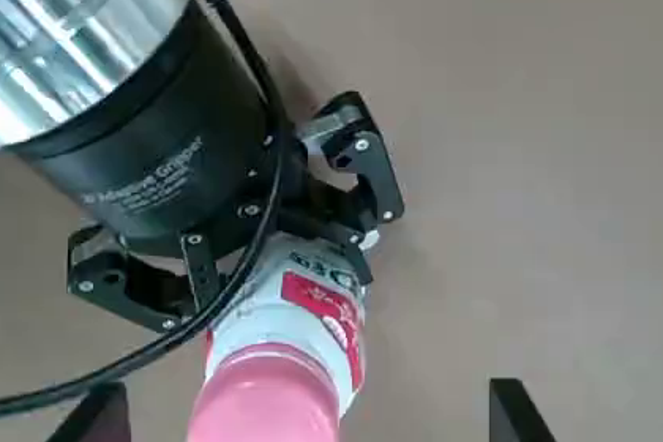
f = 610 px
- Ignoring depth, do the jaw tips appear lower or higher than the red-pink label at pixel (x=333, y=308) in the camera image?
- Lower
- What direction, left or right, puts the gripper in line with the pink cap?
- Left
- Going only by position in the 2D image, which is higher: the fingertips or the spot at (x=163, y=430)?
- The fingertips
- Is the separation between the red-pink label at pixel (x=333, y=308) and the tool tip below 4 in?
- Yes
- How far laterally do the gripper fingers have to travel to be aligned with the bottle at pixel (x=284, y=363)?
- 0.4 in to the left
